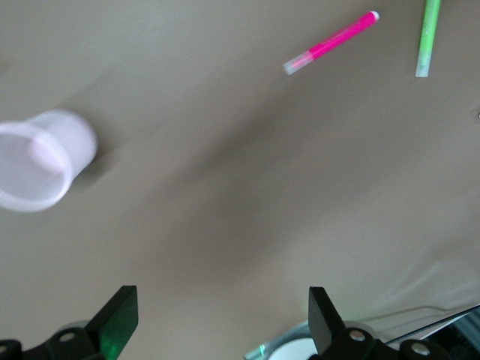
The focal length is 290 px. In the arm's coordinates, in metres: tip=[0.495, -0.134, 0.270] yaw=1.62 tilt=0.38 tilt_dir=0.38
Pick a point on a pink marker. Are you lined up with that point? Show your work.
Pink marker: at (329, 41)
Where the gripper would land: (208, 146)
Offset right in the image ≈ 0.163 m
Offset up in the image ≈ 0.129 m
Image right, in the arm's axes = (cos(yaw), sin(yaw)) = (cos(1.62), sin(1.62)) = (-0.049, 0.999)
Image up, in the arm's axes = (-sin(yaw), cos(yaw)) = (-0.999, -0.049)
Move = offset right × image right + offset up × image up = 0.163 × (-0.049, 0.999) + 0.129 × (-0.999, -0.049) = (-0.137, 0.157) m
Target = tip + move = (0.495, -0.134) + (-0.137, 0.157) = (0.358, 0.023) m
Distance to move = √((-0.137)² + 0.157²) = 0.208 m
Lined up (within 0.02 m)? 0.208 ≥ 0.02, so no
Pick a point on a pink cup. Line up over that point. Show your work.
Pink cup: at (37, 160)
Where the gripper would land: (208, 146)
Offset right in the image ≈ -0.221 m
Offset up in the image ≈ -0.002 m
Image right, in the arm's axes = (cos(yaw), sin(yaw)) = (cos(1.62), sin(1.62)) = (-0.049, 0.999)
Image up, in the arm's axes = (-sin(yaw), cos(yaw)) = (-0.999, -0.049)
Move = offset right × image right + offset up × image up = -0.221 × (-0.049, 0.999) + (-0.002) × (-0.999, -0.049) = (0.013, -0.221) m
Target = tip + move = (0.495, -0.134) + (0.013, -0.221) = (0.508, -0.355) m
Distance to move = √(0.013² + (-0.221)²) = 0.221 m
Lined up to begin with (within 0.02 m)? 0.221 ≥ 0.02, so no
